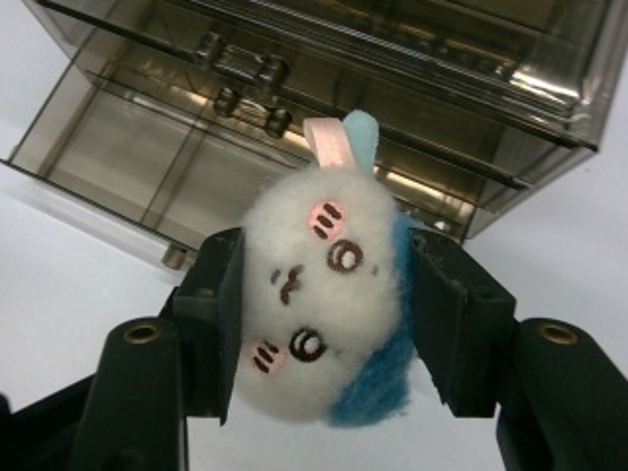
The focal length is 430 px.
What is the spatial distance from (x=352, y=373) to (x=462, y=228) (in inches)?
5.58

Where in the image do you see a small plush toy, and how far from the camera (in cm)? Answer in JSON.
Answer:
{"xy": [330, 295], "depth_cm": 8.0}

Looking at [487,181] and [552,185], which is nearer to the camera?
[487,181]

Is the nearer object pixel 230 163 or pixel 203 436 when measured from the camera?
pixel 203 436

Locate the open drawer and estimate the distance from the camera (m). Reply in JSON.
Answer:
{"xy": [118, 156], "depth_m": 0.233}

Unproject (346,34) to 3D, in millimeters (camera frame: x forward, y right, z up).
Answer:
(133, 10, 63)

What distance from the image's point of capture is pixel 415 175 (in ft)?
0.604

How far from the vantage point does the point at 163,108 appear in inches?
9.43

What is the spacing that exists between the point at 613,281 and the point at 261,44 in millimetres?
202

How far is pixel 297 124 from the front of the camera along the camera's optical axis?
0.612ft

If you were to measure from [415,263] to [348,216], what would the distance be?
18 millimetres

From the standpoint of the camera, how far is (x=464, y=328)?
7.1cm

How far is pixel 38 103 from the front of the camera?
0.243 m

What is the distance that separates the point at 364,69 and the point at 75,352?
189 mm

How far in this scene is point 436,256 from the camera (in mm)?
82

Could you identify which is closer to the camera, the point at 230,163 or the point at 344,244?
the point at 344,244

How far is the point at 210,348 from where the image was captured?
6.9 cm

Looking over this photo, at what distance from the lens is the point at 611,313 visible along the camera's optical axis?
0.705ft

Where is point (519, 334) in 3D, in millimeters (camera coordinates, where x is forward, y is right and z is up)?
(69, 32, -16)
